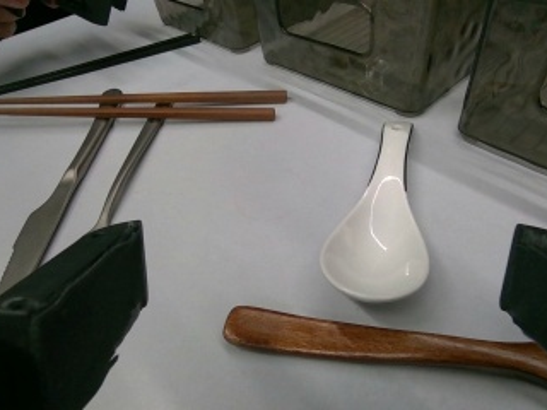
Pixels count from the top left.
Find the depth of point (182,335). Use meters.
0.155 m
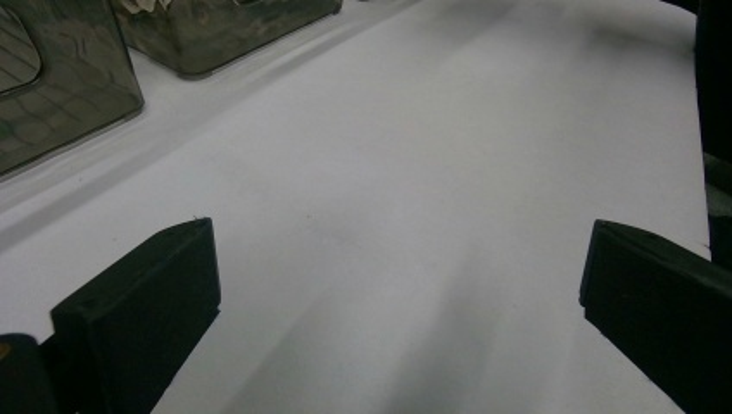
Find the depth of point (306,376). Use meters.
0.118 m
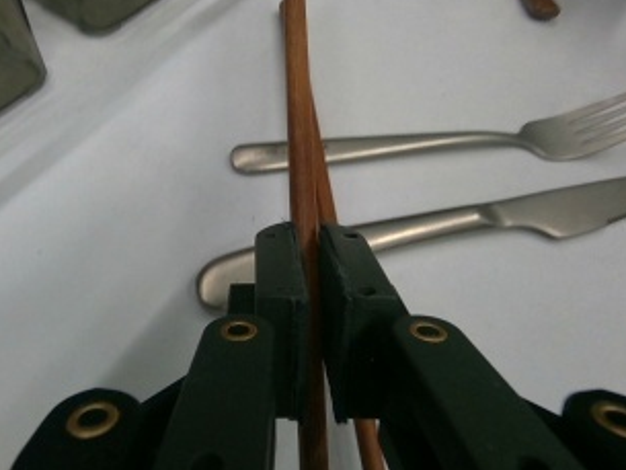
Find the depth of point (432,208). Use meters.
0.181 m
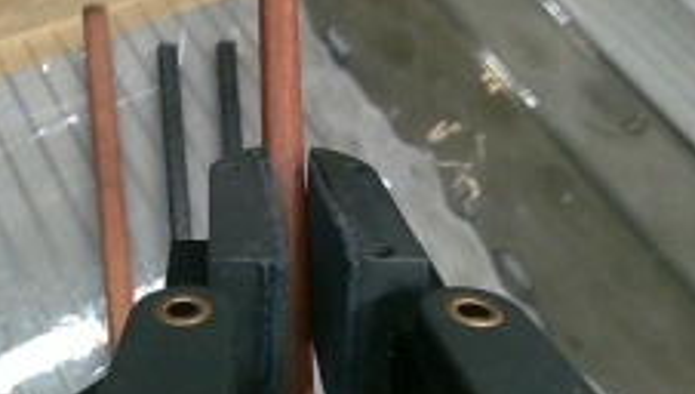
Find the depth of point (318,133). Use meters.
0.217 m
